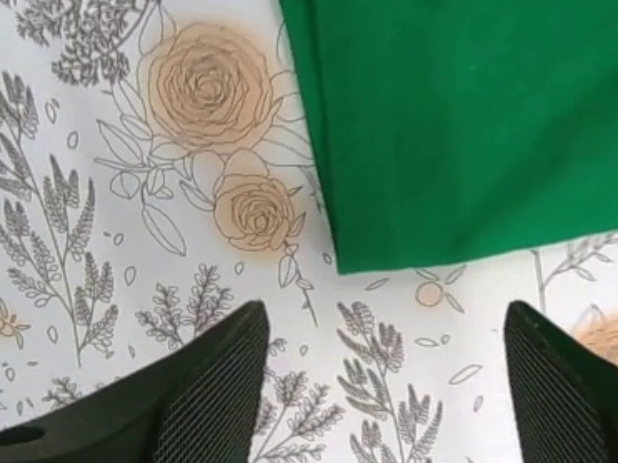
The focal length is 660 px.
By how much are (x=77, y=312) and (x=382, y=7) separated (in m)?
0.144

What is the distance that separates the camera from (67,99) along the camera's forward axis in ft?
0.688

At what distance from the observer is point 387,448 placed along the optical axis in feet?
0.803

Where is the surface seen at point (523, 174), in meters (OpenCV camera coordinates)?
(0.067, -0.018, 0.198)

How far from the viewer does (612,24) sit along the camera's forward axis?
0.591 feet

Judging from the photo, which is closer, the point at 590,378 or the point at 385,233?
the point at 590,378

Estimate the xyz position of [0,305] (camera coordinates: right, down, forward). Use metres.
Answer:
(-0.104, 0.025, 0.236)

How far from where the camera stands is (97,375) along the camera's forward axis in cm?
24.3

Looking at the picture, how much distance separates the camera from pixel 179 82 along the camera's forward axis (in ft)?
0.672

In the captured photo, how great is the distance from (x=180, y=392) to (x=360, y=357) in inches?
5.69

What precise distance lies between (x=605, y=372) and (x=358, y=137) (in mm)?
120

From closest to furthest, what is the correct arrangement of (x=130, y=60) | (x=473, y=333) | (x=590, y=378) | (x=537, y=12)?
(x=590, y=378), (x=537, y=12), (x=130, y=60), (x=473, y=333)

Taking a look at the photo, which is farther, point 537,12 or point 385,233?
point 385,233

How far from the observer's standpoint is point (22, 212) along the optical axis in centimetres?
22.4

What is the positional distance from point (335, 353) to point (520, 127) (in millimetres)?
101

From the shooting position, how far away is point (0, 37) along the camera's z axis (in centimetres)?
20.5

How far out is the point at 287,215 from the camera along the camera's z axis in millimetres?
217

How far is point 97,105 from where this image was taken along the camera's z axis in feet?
0.688

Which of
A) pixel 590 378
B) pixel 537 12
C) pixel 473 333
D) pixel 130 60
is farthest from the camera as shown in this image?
pixel 473 333

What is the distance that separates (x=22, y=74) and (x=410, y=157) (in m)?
0.120

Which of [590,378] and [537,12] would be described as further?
[537,12]

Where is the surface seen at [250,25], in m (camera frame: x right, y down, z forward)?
(-0.017, -0.061, 0.198)

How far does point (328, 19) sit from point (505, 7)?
0.166 ft
